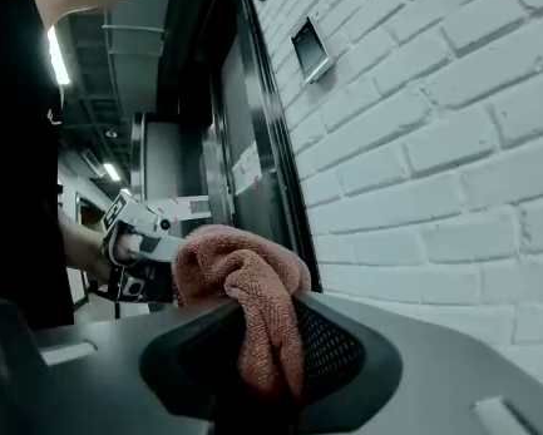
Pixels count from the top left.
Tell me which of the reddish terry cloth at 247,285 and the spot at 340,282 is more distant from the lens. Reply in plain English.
The spot at 340,282, I'd say.
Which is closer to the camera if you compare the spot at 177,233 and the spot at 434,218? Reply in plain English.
It looks like the spot at 434,218 is nearer.
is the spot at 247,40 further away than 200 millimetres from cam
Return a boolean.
true
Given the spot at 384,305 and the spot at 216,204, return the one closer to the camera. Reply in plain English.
I'd say the spot at 384,305.
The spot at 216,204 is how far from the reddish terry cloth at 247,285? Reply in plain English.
2085 millimetres
